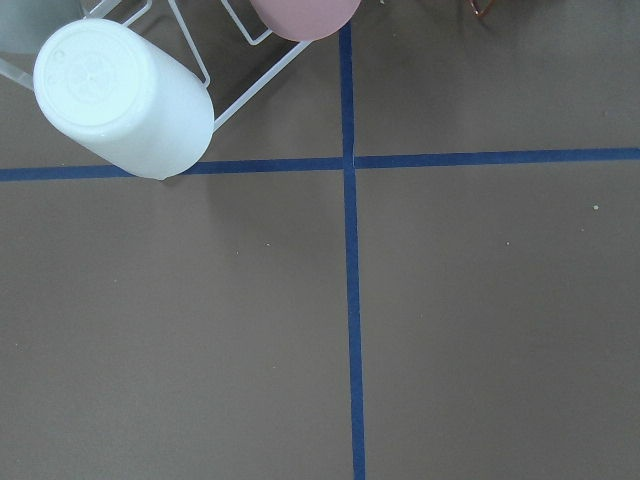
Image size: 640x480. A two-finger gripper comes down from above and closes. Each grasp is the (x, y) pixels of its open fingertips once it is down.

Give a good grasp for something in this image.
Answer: [[85, 169], [173, 36]]

